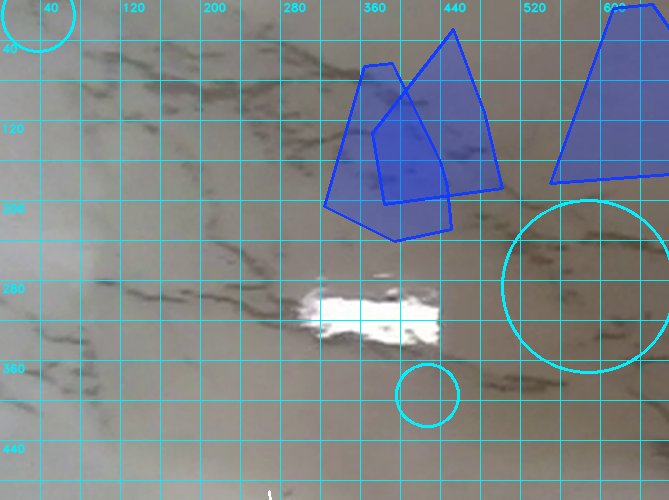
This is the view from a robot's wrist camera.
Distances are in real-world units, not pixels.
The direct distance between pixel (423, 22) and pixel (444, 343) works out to 3 centimetres.
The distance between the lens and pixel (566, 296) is 8 centimetres.
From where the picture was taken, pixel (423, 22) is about 8 centimetres away.
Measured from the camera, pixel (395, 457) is 10 centimetres away.
